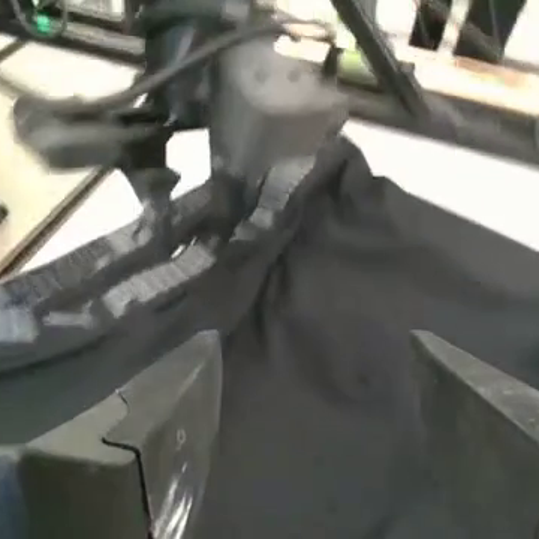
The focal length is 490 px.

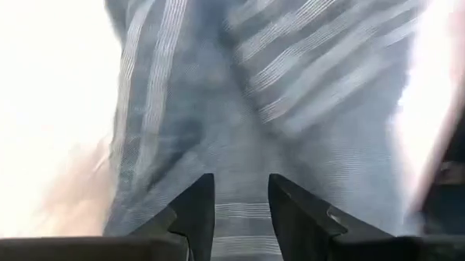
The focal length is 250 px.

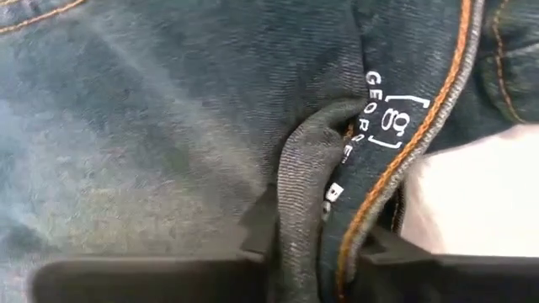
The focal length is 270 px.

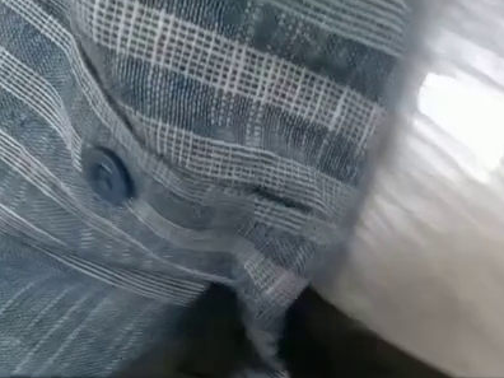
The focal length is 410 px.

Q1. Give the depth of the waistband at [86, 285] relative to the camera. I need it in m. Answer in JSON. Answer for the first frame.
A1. {"estimate_m": 0.320}

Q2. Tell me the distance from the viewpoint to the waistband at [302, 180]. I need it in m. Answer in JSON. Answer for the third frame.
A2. {"estimate_m": 0.093}

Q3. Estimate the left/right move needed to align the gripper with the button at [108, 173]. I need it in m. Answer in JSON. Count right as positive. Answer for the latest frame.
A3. {"right_m": -0.038}

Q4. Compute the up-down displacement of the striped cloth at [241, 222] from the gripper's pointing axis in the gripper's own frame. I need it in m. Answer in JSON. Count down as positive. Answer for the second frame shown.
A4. {"down_m": 0.051}

